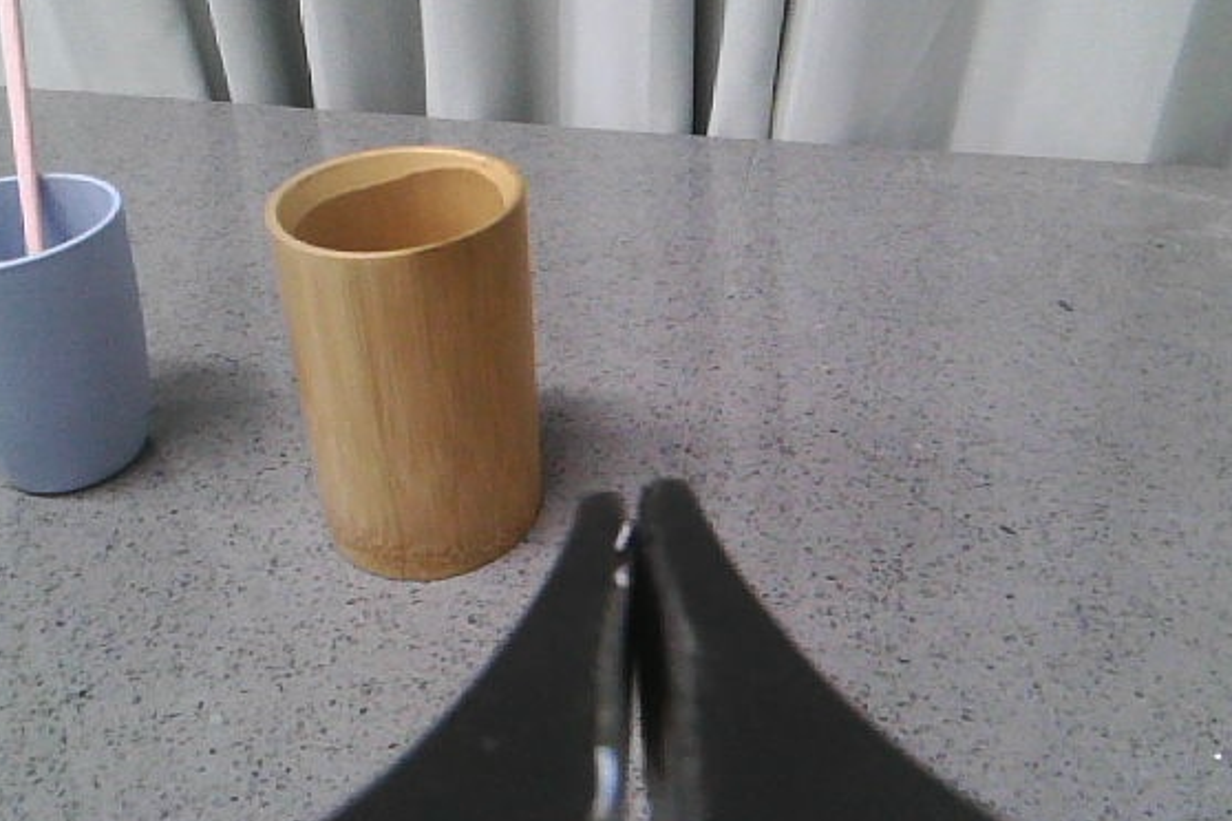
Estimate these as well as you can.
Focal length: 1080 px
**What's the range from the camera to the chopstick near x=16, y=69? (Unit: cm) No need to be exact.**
41 cm

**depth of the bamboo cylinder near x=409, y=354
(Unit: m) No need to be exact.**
0.32 m

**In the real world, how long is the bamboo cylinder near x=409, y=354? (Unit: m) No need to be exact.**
0.15 m

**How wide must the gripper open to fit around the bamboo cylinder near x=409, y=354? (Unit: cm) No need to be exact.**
8 cm

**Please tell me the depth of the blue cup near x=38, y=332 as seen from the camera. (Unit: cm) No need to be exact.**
37 cm

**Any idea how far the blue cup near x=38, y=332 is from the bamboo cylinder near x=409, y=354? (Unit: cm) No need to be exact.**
14 cm

